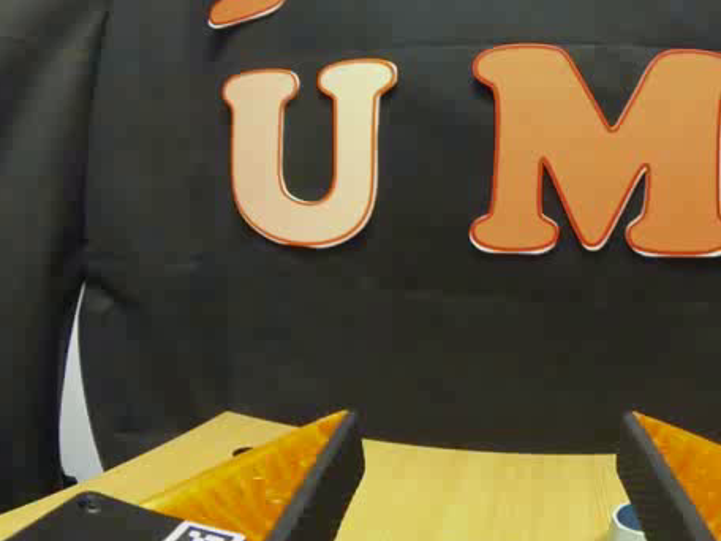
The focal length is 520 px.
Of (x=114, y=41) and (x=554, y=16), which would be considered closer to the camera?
(x=554, y=16)

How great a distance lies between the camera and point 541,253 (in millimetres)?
655

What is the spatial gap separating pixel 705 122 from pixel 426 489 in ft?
2.359

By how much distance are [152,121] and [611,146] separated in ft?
2.505

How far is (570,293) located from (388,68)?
0.447 meters

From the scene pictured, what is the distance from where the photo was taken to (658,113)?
0.547 metres

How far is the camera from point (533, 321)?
26.86 inches

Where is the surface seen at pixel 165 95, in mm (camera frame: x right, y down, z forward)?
(-368, -331, 814)

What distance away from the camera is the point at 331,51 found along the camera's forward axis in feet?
2.277

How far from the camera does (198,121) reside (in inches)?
31.69

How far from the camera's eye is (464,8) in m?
0.618

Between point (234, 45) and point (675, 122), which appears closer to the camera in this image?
point (675, 122)

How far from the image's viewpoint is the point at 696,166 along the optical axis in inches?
21.38

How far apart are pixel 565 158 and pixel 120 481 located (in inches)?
33.79

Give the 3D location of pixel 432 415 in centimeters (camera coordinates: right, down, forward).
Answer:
(10.3, 26.3, 77.3)

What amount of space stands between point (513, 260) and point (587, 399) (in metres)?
0.268

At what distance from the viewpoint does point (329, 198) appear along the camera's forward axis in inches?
29.16

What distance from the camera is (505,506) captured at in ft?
2.048

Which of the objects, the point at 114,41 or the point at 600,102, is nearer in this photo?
the point at 600,102

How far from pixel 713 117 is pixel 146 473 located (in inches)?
40.97

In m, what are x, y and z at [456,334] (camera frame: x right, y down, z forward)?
(0.136, 0.108, 0.727)
